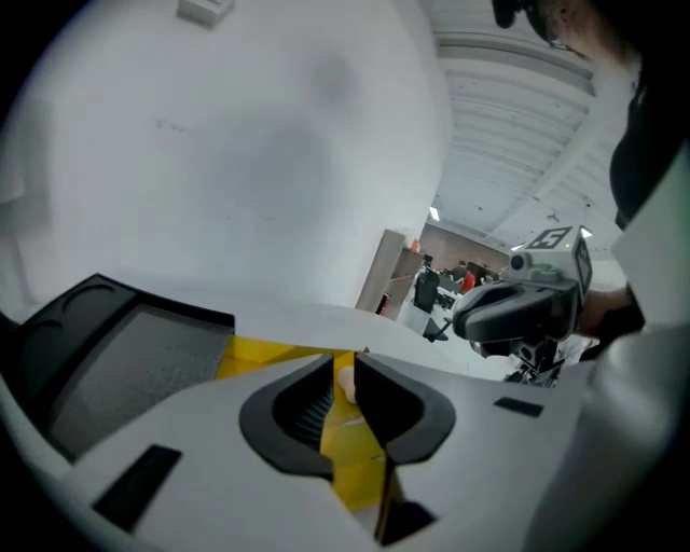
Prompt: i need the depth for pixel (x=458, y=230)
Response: 413 centimeters

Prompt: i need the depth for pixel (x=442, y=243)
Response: 442 centimeters

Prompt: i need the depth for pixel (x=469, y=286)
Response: 340 centimeters

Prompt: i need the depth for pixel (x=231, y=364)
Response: 18 centimeters

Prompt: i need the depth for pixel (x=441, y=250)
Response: 445 centimeters

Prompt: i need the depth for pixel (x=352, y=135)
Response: 44 centimeters

